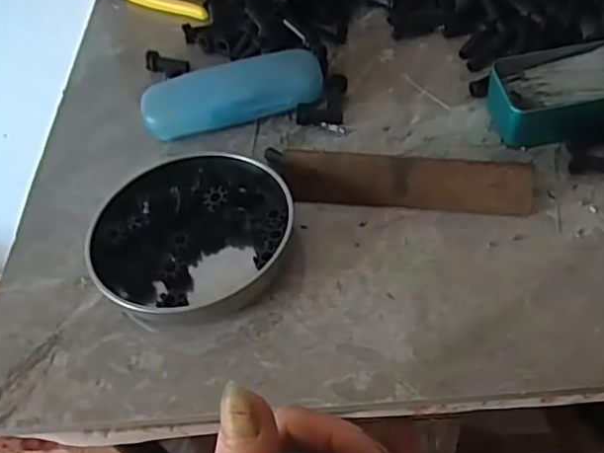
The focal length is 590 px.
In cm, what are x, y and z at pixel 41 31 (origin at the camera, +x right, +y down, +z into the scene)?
(-70.0, -52.3, 173.0)

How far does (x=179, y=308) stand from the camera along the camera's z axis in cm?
40.0

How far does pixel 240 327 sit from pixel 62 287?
0.456ft

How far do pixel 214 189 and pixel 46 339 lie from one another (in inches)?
5.98

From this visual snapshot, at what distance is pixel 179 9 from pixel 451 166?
37.1cm

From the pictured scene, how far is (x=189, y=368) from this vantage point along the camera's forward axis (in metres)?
0.38

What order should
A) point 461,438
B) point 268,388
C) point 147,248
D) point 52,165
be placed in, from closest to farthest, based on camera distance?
point 268,388
point 147,248
point 52,165
point 461,438

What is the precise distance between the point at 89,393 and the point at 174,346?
58 mm

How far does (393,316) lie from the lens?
1.246 ft

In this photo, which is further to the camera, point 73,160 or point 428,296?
point 73,160

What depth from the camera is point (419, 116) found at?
1.641 ft

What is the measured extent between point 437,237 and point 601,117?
172 millimetres

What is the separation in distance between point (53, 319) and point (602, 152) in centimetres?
41.7

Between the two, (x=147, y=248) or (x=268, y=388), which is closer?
(x=268, y=388)

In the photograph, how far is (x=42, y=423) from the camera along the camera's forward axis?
372mm

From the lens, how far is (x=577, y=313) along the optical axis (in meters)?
0.36

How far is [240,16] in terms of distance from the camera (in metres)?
0.60

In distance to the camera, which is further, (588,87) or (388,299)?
(588,87)

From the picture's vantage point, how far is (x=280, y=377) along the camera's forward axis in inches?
14.32

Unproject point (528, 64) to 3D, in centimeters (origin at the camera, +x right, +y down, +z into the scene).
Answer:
(18.6, -13.2, 48.4)

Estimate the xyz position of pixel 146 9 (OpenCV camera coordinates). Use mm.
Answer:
(-161, -226, 664)

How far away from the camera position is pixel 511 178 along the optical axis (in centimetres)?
41.4

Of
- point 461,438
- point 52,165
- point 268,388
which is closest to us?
point 268,388
